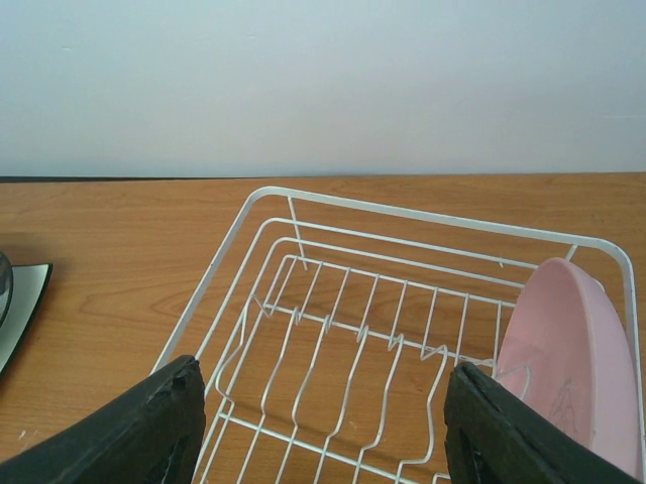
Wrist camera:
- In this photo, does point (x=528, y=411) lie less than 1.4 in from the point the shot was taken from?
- No.
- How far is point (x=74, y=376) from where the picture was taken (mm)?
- Approximately 413 mm.
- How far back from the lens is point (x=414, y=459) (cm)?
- Approximately 32.7 cm.
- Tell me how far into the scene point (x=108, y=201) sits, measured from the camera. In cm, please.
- Approximately 56.2 cm.
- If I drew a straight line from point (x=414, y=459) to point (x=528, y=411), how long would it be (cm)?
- Approximately 30.3 cm.
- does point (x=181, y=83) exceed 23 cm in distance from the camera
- Yes.
